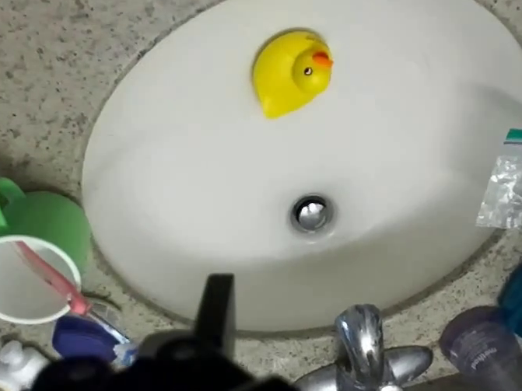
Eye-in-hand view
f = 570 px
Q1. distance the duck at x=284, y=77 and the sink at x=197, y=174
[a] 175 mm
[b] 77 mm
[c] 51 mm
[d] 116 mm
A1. d

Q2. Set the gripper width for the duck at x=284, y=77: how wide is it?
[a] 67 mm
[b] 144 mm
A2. a

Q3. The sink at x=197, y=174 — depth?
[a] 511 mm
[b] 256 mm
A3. a

